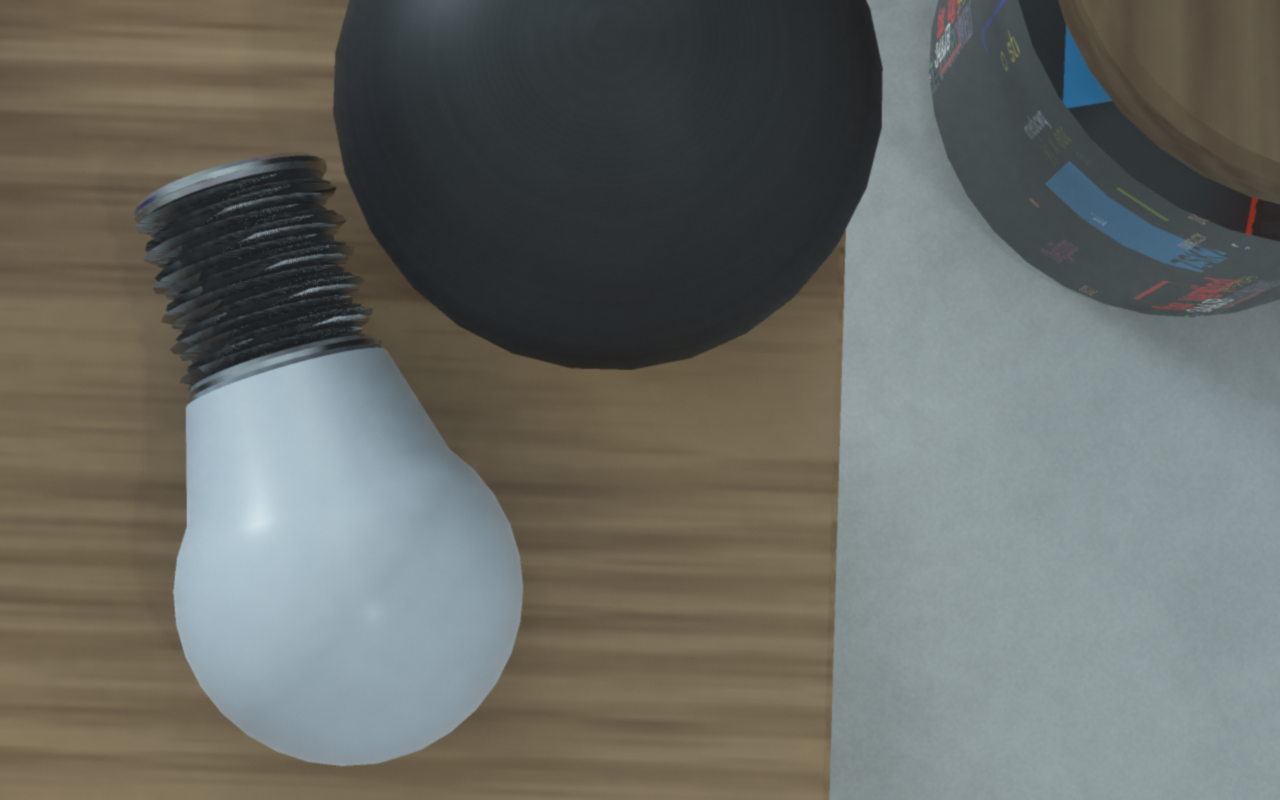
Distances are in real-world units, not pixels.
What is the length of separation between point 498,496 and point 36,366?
0.065 m

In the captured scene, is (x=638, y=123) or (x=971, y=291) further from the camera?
(x=971, y=291)

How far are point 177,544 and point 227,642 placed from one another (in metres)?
0.042

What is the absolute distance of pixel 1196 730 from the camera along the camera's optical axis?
0.403 m

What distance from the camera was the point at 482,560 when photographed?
289mm

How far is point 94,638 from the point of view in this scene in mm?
322

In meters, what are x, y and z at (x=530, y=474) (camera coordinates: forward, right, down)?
(0.324, -0.015, 0.010)

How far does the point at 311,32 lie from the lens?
1.079ft

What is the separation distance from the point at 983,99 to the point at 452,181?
122 mm

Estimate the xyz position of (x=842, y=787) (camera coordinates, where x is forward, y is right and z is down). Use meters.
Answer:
(0.402, 0.034, 0.064)

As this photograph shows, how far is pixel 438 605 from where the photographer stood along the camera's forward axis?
284 mm

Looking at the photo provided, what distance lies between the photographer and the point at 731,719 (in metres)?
0.322

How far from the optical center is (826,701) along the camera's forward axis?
12.70 inches

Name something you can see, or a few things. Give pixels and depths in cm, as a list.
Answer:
- ball [608,162]: 26.4 cm

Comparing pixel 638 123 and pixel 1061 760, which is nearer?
pixel 638 123

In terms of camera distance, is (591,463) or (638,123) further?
(591,463)

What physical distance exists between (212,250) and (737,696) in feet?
0.301

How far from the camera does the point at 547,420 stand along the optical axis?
325mm
